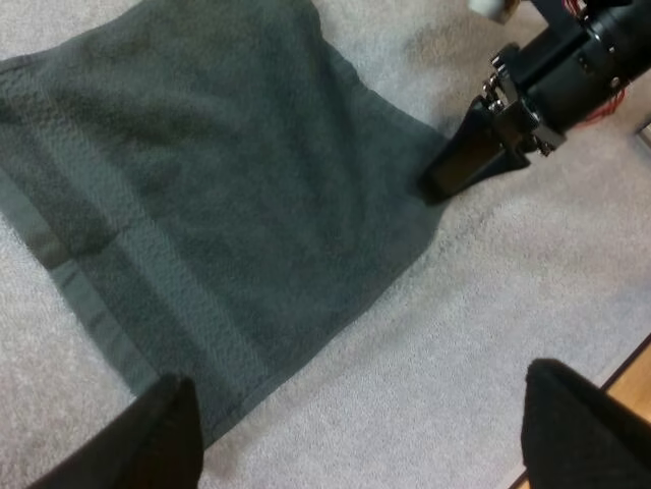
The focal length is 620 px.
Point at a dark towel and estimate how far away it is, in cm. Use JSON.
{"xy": [206, 177], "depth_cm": 43.5}
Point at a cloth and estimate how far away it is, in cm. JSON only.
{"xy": [534, 270], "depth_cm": 48.0}
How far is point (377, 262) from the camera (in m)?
0.44
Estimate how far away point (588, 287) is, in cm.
48.6
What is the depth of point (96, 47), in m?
0.45
